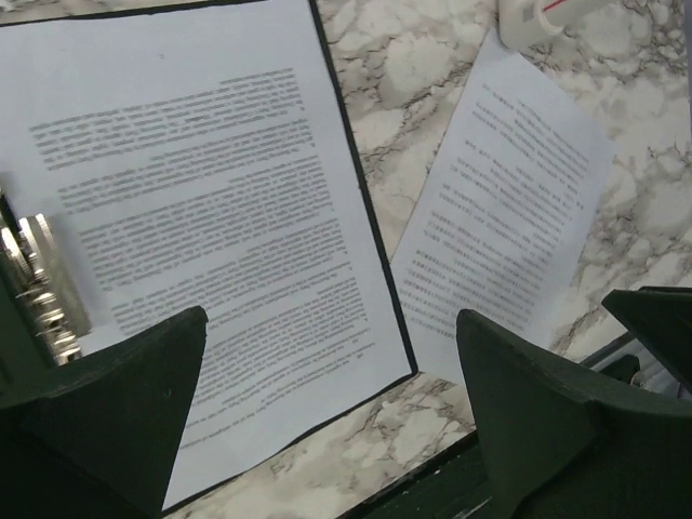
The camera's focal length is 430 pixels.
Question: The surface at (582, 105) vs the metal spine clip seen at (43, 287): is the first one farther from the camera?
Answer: yep

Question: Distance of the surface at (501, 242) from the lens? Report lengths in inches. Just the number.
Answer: 15.5

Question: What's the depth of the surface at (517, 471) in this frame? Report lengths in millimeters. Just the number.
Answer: 96

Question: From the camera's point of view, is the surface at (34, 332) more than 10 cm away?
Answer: yep

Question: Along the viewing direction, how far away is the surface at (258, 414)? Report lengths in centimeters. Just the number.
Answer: 30.4

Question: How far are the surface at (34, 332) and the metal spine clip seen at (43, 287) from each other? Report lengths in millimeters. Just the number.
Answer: 28

